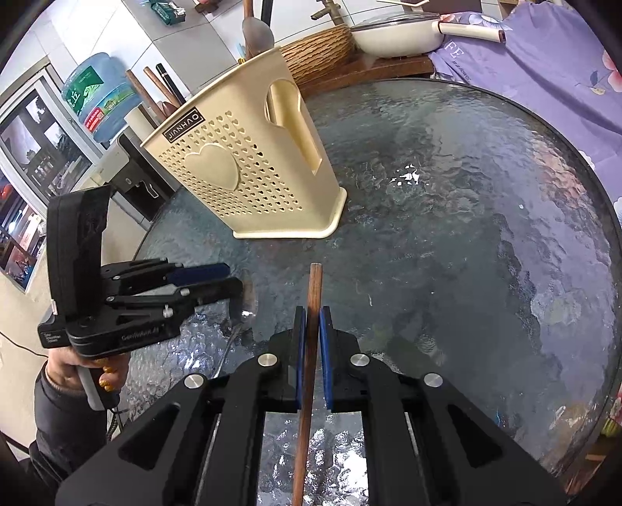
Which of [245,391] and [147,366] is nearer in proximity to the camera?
[245,391]

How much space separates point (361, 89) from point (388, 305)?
460mm

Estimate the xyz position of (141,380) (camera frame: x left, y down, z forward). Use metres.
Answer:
(0.218, 0.167, 0.217)

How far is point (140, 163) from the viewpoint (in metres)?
0.670

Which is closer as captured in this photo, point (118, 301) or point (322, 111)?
point (118, 301)

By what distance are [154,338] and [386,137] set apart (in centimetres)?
31.5

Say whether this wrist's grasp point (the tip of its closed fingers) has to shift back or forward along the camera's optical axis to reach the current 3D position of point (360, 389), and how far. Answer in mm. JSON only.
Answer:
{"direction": "back", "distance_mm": 60}

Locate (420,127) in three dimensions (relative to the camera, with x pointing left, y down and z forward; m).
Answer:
(-0.141, -0.160, 0.256)

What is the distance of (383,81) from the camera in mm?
407

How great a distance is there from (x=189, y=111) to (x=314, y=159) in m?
0.104

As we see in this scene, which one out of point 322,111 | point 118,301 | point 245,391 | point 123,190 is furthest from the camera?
point 123,190

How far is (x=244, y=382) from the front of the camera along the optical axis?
0.067 m

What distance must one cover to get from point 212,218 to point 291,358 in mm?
307

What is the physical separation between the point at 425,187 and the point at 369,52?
2.004 feet

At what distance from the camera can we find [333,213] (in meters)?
0.214

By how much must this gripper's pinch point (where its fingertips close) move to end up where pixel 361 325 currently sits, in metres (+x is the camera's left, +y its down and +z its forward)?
(-0.034, 0.015, 0.028)

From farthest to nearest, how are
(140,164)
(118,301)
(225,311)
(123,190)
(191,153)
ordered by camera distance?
(123,190)
(140,164)
(225,311)
(191,153)
(118,301)

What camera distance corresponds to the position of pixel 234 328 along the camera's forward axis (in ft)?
0.664

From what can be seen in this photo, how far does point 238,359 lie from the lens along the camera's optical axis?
182 mm

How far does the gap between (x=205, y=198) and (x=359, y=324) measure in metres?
0.184

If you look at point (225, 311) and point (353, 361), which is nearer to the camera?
point (353, 361)

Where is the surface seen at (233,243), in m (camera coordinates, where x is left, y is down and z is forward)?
(0.092, -0.009, 0.276)

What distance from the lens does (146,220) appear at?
0.984 m

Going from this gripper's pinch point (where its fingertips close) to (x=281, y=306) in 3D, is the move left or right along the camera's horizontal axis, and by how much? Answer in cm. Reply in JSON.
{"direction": "left", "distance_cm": 2.6}

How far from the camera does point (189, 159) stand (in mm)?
169

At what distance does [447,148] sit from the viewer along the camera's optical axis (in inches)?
8.42

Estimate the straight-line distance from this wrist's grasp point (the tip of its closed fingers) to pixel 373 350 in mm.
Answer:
51
